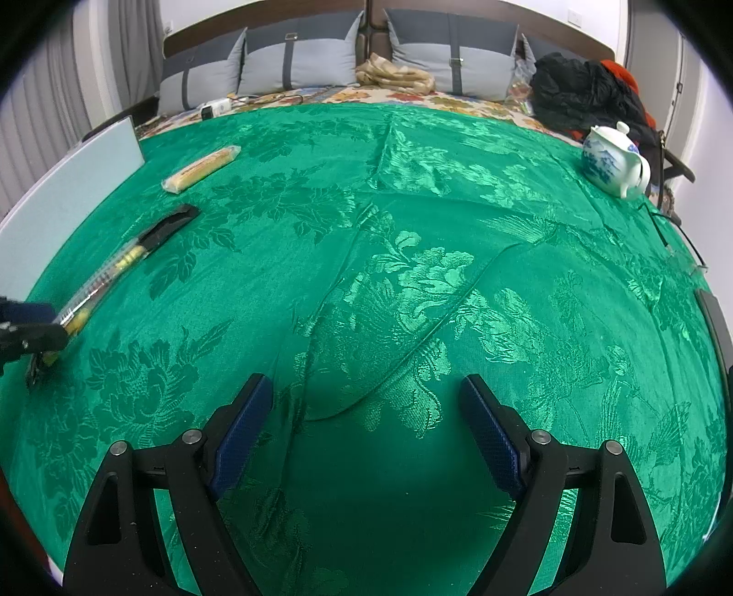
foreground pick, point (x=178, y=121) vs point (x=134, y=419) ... point (x=134, y=419)
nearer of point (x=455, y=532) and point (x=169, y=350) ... point (x=455, y=532)
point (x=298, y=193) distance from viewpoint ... 0.217 m
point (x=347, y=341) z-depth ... 0.132 m
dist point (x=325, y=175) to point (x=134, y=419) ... 0.236 m
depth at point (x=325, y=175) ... 0.236 m
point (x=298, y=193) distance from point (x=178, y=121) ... 1.214 m
